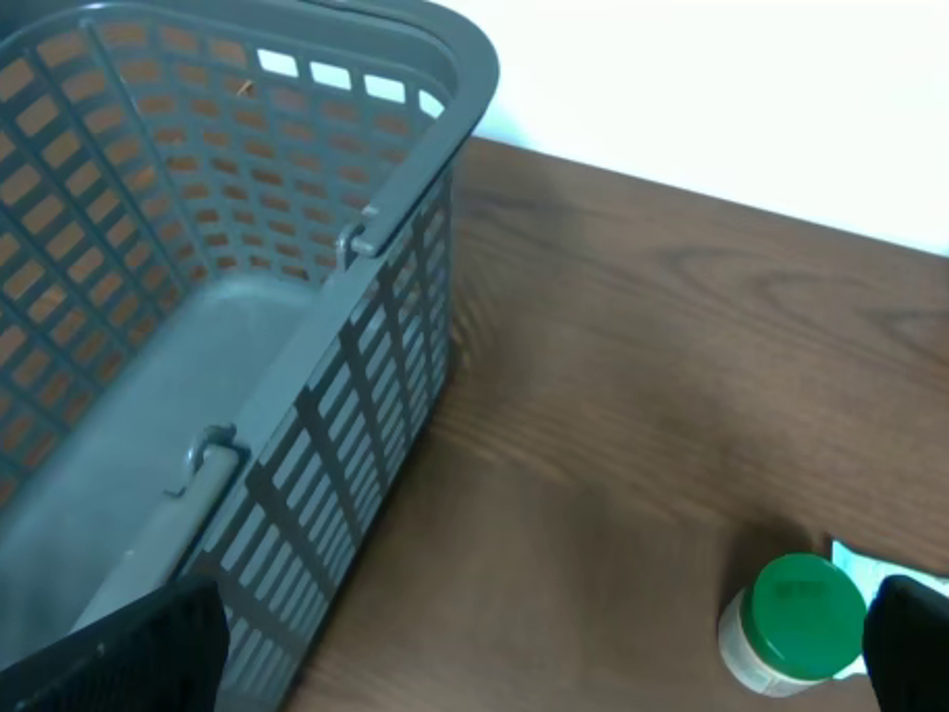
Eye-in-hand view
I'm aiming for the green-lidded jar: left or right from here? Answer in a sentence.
Compared with the jaws, the green-lidded jar is off to the right.
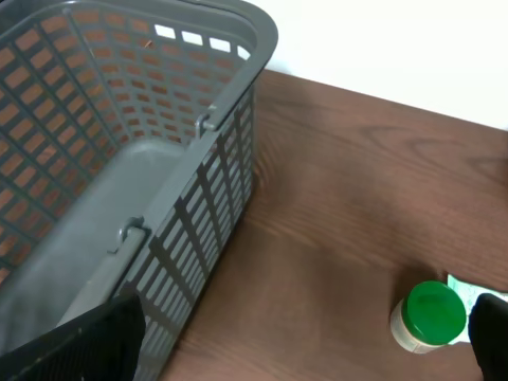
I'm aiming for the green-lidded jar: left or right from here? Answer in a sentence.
Compared with the jaws, the green-lidded jar is off to the right.
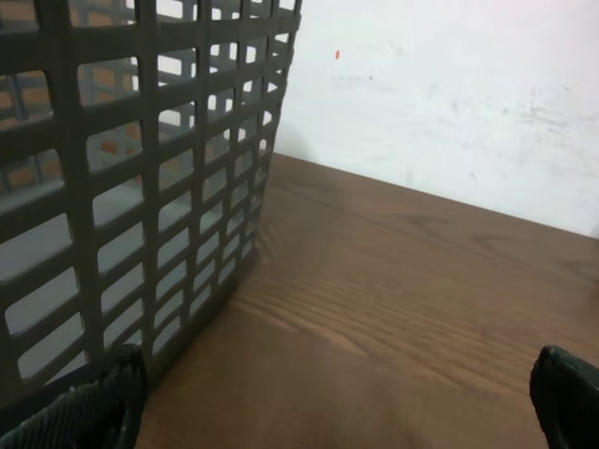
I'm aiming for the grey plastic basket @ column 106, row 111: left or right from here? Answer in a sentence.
Compared with the jaws, the grey plastic basket is off to the left.
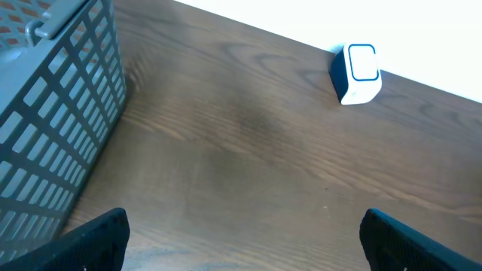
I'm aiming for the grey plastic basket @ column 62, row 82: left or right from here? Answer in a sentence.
Compared with the jaws, the grey plastic basket is off to the left.
